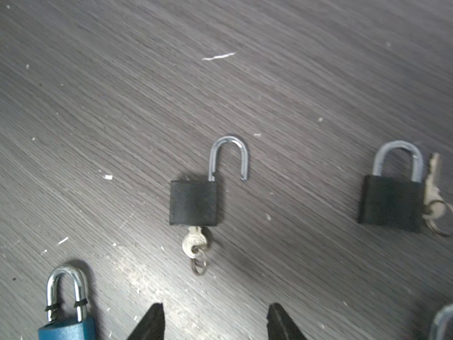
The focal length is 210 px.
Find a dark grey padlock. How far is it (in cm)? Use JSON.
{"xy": [193, 195], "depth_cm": 13.9}
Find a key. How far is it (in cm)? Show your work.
Position in the image: (195, 240)
Edges: (182, 247), (205, 236)
Span in pixels = √((205 − 182)² + (247 − 236)²) = 25 px
Actual span ≈ 1.7 cm
Distance = focal length × actual span ÷ span in pixels = 210 × 1.7 ÷ 25 = 14.3 cm
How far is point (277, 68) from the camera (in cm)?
14.9
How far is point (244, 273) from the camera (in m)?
0.143
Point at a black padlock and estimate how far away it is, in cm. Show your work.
Position in the image: (392, 197)
Edges: (389, 227), (402, 141)
Span in pixels = √((402 − 389)² + (227 − 141)²) = 87 px
Actual span ≈ 4.9 cm
Distance = focal length × actual span ÷ span in pixels = 210 × 4.9 ÷ 87 = 11.8 cm
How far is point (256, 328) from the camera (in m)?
0.140
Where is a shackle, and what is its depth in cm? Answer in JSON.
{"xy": [396, 144], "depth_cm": 12.9}
